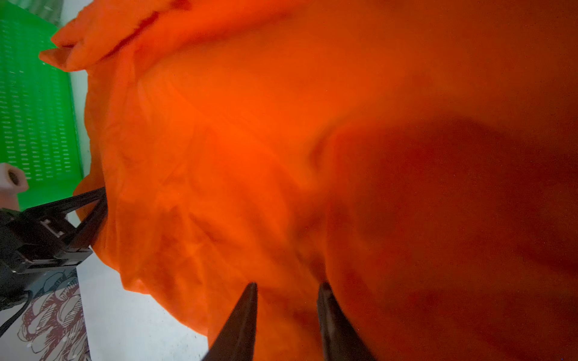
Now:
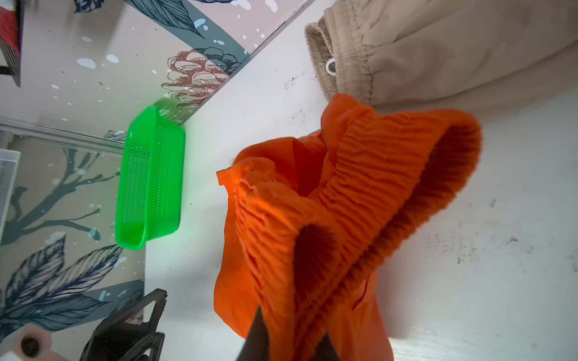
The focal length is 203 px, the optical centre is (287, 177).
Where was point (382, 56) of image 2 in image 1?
out of view
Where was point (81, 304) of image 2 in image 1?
out of view
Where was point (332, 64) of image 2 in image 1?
out of view
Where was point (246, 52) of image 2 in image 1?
out of view
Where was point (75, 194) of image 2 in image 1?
out of view
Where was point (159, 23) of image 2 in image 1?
out of view
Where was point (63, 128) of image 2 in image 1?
out of view
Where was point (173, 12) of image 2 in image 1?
out of view
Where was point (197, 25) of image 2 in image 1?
out of view
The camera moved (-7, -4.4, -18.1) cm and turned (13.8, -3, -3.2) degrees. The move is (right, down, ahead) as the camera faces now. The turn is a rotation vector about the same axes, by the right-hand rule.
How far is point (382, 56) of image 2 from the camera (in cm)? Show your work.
Match in image 1: out of view, so can't triangulate
Depth by eye: about 23.0 cm
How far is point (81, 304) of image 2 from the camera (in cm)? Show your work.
Match in image 1: out of view, so can't triangulate
Depth by eye: about 61.6 cm
